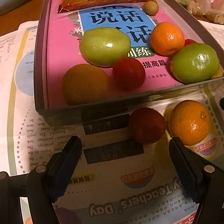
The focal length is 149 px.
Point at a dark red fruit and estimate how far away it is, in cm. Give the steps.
Pixel: (146, 125)
Edge pixels: (128, 125), (166, 125)
Span in pixels = 166 - 128 = 38 px
Actual span ≈ 3.1 cm
Distance from the camera = focal length × actual span / span in pixels = 149 × 3.1 / 38 = 12.2 cm
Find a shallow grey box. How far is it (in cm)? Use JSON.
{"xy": [187, 89], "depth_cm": 12.6}
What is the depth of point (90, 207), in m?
0.10
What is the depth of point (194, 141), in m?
0.12
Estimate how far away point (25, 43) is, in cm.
16.2
